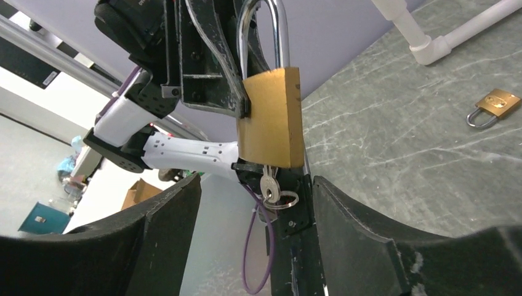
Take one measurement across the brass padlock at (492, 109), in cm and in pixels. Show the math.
Physical size ≈ 3.7 cm
Opposite edges: (484, 97), (499, 119)
Size in pixels = √((499 − 484)² + (119 − 97)²) = 27 px
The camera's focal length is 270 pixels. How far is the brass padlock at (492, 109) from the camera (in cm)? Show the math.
Distance from the camera = focal length × physical size ÷ size in pixels = 270 × 3.7 ÷ 27 = 37.0 cm
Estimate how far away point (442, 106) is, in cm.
41.4
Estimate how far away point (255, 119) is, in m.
0.153
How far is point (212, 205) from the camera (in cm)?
80.3
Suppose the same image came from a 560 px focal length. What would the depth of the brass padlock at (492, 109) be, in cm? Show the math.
Distance from the camera = focal length × physical size ÷ size in pixels = 560 × 3.7 ÷ 27 = 76.7 cm
